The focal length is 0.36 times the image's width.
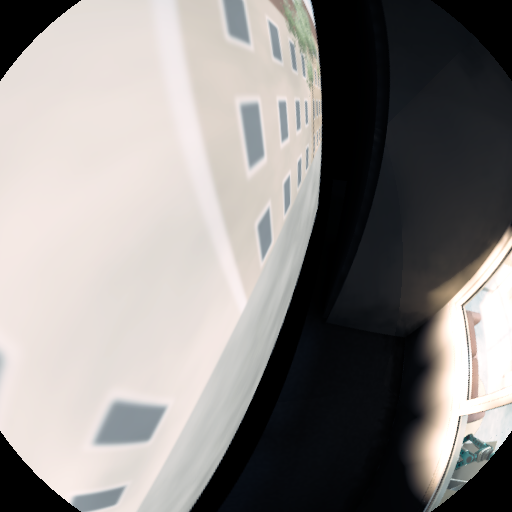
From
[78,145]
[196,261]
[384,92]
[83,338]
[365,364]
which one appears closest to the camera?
[78,145]

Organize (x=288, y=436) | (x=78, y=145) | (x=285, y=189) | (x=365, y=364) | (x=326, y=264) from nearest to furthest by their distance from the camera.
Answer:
1. (x=78, y=145)
2. (x=285, y=189)
3. (x=288, y=436)
4. (x=365, y=364)
5. (x=326, y=264)

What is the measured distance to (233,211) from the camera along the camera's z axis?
52.2 cm

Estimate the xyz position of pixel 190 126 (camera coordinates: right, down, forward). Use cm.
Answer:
(-12.5, -24.7, 28.2)

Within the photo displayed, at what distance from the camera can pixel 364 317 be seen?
5.360 ft

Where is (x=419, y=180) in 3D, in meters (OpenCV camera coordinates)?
(0.825, -0.381, 0.631)

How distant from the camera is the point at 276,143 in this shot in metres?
0.722

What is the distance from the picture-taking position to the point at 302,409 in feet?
4.476

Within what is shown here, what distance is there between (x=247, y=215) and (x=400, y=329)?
2124mm

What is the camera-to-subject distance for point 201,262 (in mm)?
430

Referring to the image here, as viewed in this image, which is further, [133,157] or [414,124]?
[414,124]

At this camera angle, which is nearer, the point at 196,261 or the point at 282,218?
the point at 196,261

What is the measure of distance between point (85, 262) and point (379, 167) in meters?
1.111

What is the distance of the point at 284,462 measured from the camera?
97.0 cm

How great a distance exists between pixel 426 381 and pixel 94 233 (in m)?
2.209

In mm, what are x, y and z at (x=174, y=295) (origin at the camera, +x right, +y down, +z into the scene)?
(-170, 82, 359)

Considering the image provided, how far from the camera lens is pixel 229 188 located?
473 millimetres

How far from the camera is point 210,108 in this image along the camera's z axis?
0.309 meters

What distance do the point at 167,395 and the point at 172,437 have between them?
9.96 inches

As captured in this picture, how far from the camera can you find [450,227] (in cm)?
66.9

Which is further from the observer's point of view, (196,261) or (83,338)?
(196,261)

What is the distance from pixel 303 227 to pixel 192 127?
189.4cm

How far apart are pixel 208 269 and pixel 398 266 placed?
1.270 metres
